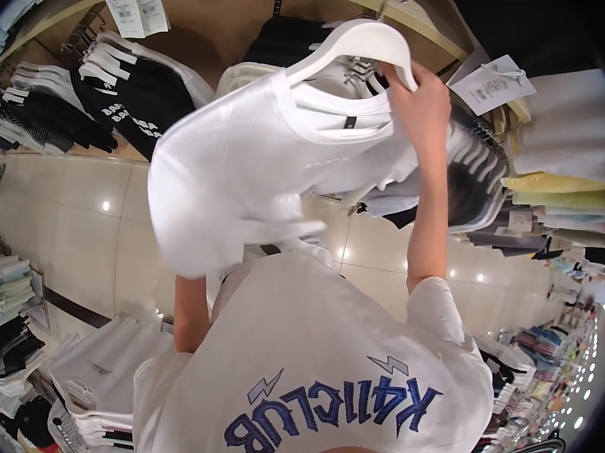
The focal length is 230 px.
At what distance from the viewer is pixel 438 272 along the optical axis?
332 millimetres

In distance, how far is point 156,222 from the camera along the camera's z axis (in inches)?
9.40

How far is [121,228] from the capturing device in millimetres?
1272

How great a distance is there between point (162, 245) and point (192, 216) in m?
0.06

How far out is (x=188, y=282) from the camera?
0.34 meters

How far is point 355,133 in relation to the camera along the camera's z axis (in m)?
0.26

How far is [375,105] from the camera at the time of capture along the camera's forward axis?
246mm

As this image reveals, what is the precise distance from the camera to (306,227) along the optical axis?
25.69 inches

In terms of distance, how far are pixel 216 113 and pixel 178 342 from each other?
1.259 feet

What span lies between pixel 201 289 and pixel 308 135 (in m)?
0.30

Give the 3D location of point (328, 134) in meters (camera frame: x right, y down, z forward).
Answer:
(0.031, -0.104, 0.248)

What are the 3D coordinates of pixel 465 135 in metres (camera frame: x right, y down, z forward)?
(0.504, -0.278, 0.541)

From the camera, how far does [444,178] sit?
0.26 metres

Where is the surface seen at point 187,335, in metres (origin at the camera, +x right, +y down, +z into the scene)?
(-0.197, 0.191, 0.337)

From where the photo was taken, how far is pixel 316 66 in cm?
16.6

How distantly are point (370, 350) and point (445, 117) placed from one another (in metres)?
0.28

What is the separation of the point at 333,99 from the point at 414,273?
309mm
